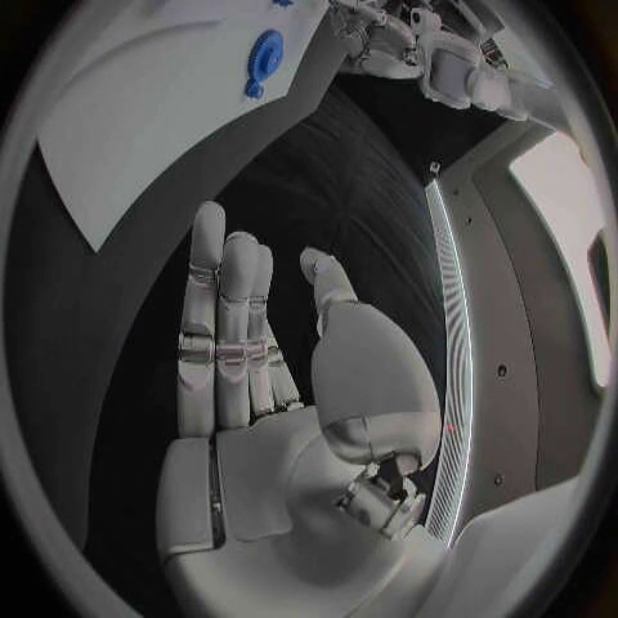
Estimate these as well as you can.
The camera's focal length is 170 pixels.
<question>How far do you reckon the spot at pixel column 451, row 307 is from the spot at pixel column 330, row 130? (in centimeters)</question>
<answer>That's roughly 189.4 centimeters.</answer>
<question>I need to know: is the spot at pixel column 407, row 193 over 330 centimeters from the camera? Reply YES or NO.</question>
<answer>NO</answer>
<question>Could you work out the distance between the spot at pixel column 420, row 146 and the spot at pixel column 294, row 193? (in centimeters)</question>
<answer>It comes to 258.3 centimeters.</answer>
